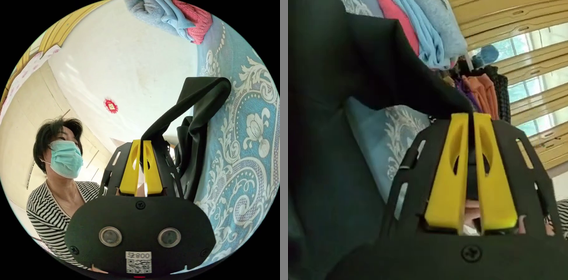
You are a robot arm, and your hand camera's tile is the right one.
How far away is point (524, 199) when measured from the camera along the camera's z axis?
0.208 feet

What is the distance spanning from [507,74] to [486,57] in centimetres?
18.7

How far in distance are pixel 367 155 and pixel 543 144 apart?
4.697 feet

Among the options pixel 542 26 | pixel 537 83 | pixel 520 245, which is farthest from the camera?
pixel 537 83

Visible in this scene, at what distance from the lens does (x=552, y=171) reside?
1327 mm

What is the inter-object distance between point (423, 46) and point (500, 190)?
1.350 feet

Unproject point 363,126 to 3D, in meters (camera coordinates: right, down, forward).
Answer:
(-0.091, -0.018, 0.242)

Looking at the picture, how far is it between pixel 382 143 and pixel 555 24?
129.5cm

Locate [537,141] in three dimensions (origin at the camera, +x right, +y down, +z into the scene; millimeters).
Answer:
(879, 30, 1232)

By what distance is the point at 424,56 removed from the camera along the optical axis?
0.427 meters

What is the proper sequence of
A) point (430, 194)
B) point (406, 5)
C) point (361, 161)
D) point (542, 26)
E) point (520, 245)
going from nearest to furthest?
point (520, 245)
point (430, 194)
point (361, 161)
point (406, 5)
point (542, 26)

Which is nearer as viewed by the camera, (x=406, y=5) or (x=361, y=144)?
(x=361, y=144)

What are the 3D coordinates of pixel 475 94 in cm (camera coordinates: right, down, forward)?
(14.4, -14.3, 52.1)

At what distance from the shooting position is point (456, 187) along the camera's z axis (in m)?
0.075

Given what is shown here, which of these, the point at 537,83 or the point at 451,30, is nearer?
the point at 451,30

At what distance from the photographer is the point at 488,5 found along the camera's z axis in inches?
33.69

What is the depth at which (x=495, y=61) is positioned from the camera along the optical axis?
1.029m

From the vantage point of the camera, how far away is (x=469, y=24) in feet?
3.051

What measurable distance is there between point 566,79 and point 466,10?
90.2cm

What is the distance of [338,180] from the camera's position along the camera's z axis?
162 mm

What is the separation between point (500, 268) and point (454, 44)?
466 mm

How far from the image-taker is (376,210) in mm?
193

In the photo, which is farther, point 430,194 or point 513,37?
point 513,37
